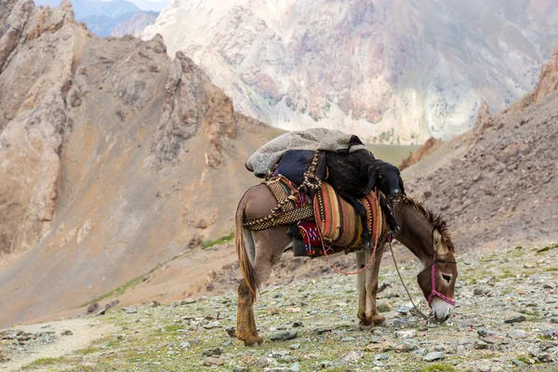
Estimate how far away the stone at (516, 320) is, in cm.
726.2
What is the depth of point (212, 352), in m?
7.156
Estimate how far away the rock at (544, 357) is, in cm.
532.0
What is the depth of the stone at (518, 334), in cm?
642.8
